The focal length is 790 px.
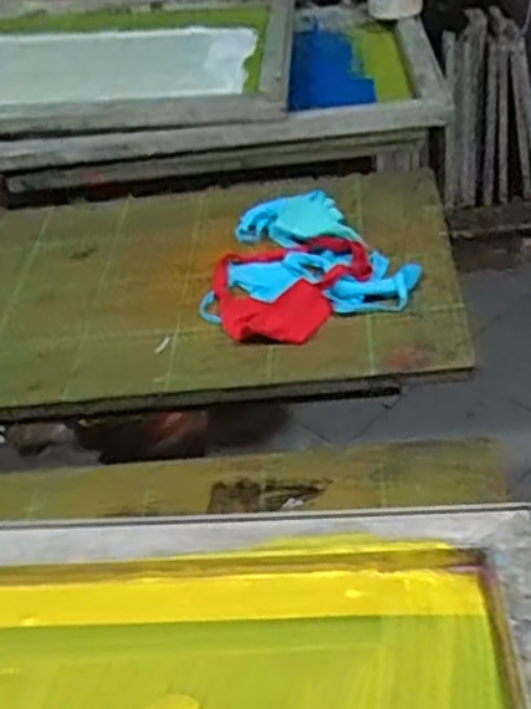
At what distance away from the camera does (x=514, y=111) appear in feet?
7.694

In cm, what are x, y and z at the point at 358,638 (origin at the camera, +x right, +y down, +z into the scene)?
(6.2, 19.1, 51.1)

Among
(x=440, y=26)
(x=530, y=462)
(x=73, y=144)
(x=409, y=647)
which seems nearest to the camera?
(x=409, y=647)

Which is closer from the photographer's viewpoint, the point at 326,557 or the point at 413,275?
the point at 326,557

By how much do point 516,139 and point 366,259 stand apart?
5.603 ft

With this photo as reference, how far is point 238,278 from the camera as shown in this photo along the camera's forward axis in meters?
0.892

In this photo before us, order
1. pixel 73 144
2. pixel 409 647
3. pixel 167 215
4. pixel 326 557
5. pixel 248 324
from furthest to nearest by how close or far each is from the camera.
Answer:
1. pixel 73 144
2. pixel 167 215
3. pixel 248 324
4. pixel 326 557
5. pixel 409 647

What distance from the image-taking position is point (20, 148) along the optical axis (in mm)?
1173

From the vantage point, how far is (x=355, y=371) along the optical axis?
75.8 cm

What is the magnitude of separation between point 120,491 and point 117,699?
209 mm

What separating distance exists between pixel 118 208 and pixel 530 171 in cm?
173.9

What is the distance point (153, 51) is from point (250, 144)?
371 mm

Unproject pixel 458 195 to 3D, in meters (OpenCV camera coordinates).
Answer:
(0.567, -0.460, 2.362)

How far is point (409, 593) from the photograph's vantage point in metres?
0.541

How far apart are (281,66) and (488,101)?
127.2cm

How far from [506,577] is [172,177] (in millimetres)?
829

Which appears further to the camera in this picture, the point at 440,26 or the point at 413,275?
the point at 440,26

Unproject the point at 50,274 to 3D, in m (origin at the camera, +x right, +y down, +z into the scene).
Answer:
(-0.246, -0.089, 0.951)

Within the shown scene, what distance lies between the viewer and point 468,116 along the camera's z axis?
2.266 meters

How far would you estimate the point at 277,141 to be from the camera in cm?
113.7

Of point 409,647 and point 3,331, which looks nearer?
point 409,647

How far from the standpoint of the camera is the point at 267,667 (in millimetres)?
500

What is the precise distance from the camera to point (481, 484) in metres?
0.630
